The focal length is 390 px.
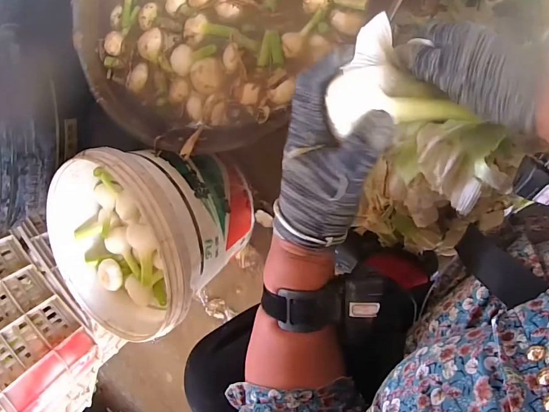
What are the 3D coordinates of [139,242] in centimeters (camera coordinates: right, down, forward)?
(-22.8, 6.4, 60.7)

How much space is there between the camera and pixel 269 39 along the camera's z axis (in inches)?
19.76

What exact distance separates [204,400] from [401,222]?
403 millimetres

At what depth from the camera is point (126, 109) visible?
61.0cm

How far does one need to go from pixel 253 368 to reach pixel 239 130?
0.34 m

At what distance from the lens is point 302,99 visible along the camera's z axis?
10.68 inches

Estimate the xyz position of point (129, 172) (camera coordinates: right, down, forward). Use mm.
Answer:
(-196, -37, 485)

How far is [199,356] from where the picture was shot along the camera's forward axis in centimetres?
40.9

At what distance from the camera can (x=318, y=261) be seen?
0.939ft

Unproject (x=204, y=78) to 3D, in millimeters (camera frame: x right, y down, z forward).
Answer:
(-113, -183, 551)

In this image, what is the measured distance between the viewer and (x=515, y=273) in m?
0.24

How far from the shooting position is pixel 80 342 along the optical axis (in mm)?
636

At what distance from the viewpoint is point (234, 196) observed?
678 millimetres

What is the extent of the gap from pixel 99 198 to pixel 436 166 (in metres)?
0.56

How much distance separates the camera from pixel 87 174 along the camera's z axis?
0.60 metres
